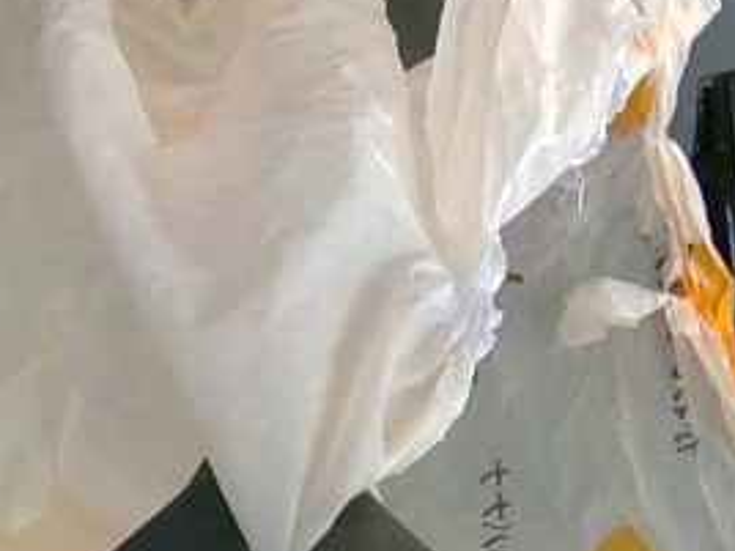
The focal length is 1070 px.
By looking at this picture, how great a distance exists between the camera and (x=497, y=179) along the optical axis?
14.7cm

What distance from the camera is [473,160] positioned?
0.148 meters

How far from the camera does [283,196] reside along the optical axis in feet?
0.450

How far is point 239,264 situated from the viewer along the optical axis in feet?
0.424

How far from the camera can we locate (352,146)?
0.140 meters

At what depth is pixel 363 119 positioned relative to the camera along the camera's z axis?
0.143 m

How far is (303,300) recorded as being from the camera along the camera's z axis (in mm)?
124

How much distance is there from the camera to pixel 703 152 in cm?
43.4

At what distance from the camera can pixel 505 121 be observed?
0.152 meters

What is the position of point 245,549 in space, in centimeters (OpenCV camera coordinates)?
(-1.1, 2.5, 9.7)
